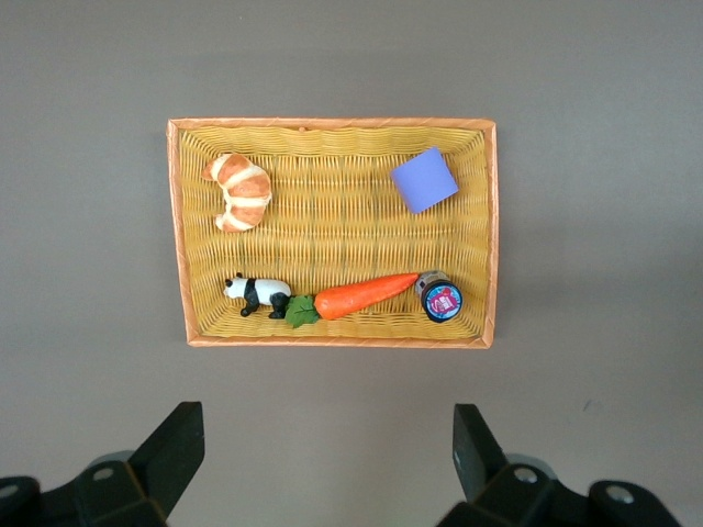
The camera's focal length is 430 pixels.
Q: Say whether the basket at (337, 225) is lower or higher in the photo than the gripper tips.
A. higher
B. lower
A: A
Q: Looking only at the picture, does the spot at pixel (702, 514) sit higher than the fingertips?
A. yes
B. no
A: B
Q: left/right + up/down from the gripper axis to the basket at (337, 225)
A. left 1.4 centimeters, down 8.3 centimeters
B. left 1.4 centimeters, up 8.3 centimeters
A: B
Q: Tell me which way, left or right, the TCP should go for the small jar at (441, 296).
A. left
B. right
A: B
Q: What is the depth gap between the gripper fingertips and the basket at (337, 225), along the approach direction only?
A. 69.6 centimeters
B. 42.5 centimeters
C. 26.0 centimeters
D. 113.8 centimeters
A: B
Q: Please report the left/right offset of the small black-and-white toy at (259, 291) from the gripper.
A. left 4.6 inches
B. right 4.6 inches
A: A
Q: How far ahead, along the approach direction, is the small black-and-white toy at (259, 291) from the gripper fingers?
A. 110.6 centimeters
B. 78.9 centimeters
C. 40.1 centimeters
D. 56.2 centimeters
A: C
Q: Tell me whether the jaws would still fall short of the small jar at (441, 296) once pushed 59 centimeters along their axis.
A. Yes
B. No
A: B
